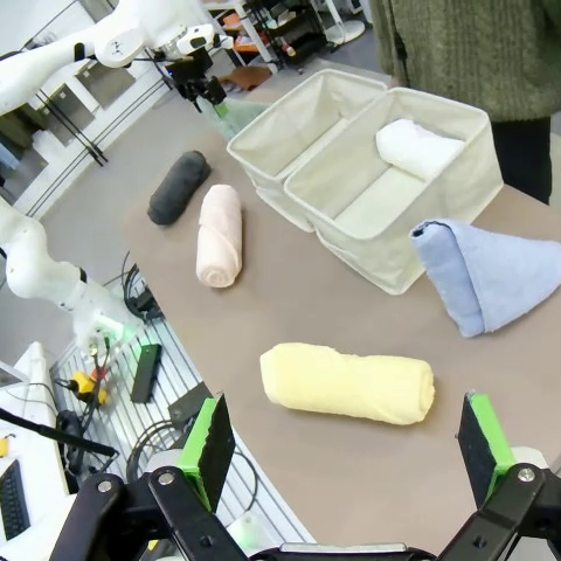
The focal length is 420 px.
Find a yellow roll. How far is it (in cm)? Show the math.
Position in the image: (346, 382)
Opposite edges: (342, 415), (350, 354)
Apparent size = √((350 - 342)² + (415 - 354)²) = 62 px
True size ≈ 8.1 cm
Depth = focal length · true size / apparent size = 420 · 8.1 / 62 = 54.9 cm
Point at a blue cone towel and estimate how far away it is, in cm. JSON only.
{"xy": [493, 275], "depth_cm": 48.2}
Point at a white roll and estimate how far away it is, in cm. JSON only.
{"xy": [418, 147], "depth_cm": 67.4}
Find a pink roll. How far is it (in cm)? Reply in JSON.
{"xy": [219, 233], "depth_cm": 76.8}
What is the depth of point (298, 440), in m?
0.579
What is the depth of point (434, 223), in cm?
45.0
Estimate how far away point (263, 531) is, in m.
0.661
